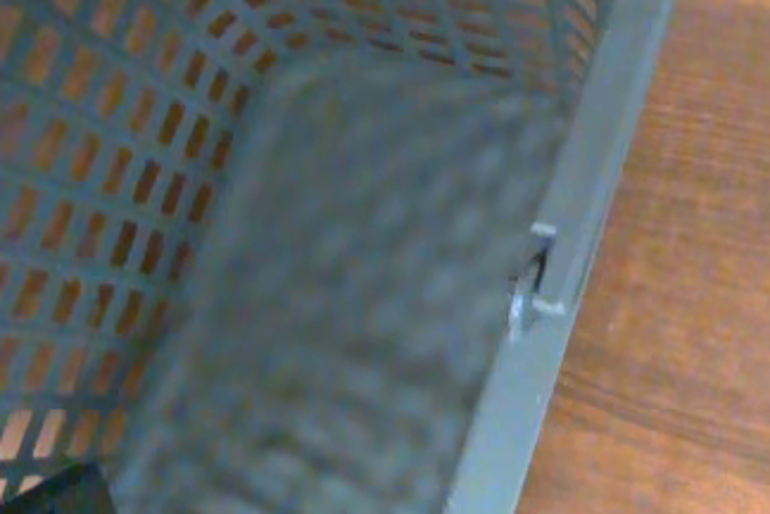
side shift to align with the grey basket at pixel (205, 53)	left by 176 millimetres
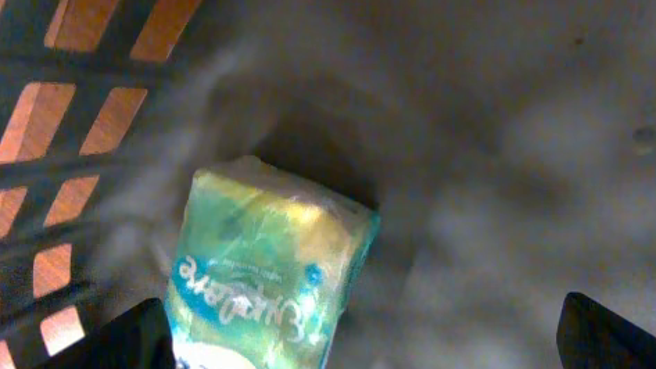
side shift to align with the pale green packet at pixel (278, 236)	left by 24 millimetres
